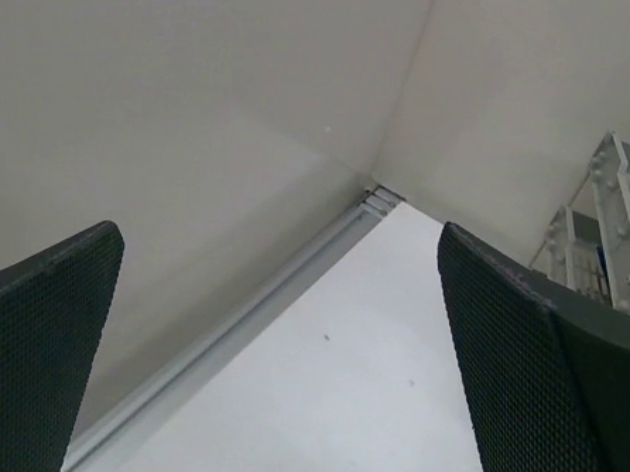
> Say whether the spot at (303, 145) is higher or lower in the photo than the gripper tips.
Higher.
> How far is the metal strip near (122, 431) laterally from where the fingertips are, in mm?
150 mm left.
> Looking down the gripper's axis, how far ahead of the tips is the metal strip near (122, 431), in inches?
About 1.8 in.
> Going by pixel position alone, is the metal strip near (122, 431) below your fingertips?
Yes.
